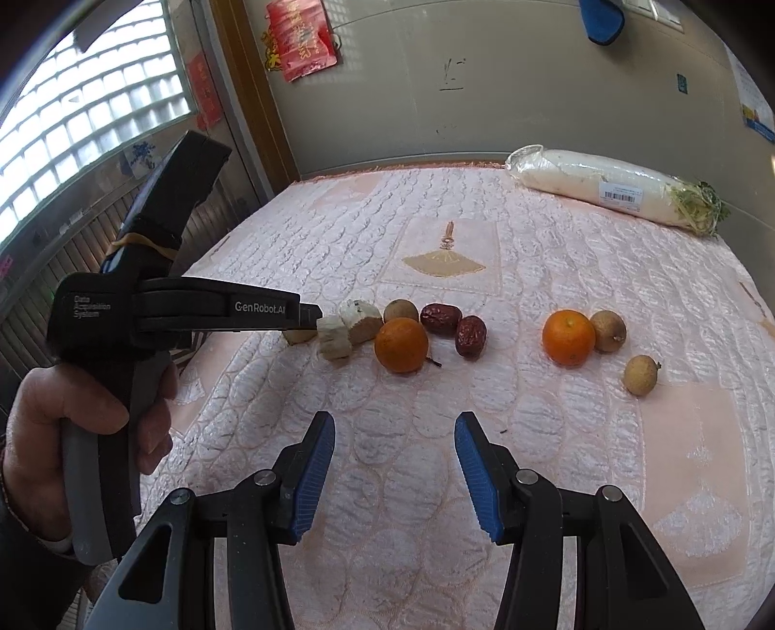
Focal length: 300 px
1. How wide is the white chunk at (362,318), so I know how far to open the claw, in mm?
Close to 24 millimetres.
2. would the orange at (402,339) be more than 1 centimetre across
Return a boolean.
true
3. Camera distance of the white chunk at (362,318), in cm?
It's about 19.2 centimetres away.
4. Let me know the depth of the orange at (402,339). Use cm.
I'd say 16.8 centimetres.
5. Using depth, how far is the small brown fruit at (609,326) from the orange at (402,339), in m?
Best guess: 0.130 metres.
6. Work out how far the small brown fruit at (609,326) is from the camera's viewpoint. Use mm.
The camera is 147 millimetres from the small brown fruit at (609,326).
